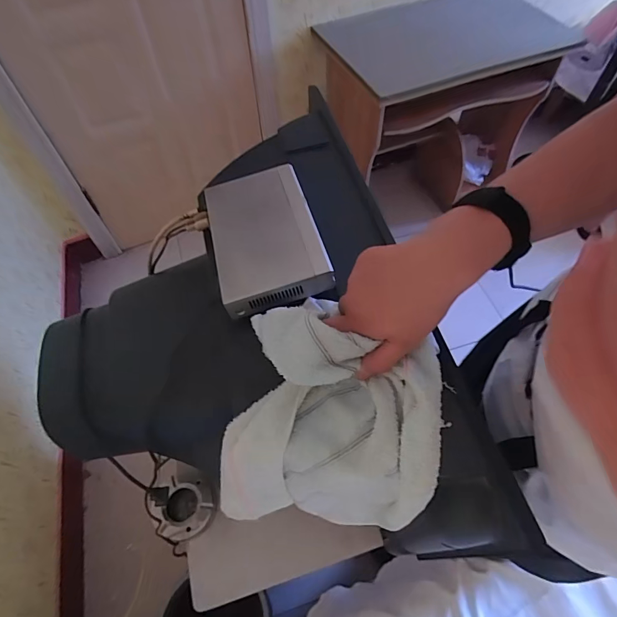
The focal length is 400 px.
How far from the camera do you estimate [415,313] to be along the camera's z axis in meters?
0.333

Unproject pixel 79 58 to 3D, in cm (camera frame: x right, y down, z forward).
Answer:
(-68.4, -74.7, 123.5)

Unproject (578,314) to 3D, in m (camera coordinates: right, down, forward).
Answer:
(0.075, 0.002, 0.109)

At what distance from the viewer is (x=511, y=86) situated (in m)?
1.317

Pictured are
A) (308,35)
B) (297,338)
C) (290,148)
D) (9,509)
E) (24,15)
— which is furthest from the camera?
(308,35)

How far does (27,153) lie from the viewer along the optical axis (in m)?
1.335

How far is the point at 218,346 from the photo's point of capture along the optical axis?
453 mm

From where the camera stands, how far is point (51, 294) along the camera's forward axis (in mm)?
1451

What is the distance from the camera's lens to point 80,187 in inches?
59.33

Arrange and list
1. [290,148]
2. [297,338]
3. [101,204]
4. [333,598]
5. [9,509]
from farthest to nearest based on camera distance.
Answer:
[101,204]
[9,509]
[333,598]
[290,148]
[297,338]

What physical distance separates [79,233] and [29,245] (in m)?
0.252

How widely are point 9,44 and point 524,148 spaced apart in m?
2.078

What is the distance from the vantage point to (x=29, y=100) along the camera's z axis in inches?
48.81

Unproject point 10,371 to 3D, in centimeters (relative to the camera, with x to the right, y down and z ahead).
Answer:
(-82.2, 17.5, 112.7)

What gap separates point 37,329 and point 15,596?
72.3cm

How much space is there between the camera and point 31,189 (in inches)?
55.72

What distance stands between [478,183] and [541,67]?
50.1 centimetres

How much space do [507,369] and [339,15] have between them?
1.400 m

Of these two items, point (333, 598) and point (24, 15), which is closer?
point (333, 598)

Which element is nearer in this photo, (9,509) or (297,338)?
(297,338)

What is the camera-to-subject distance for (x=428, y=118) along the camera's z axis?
129.3cm

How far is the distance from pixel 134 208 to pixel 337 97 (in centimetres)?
90.4

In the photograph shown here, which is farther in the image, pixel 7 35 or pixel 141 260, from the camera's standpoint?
pixel 141 260
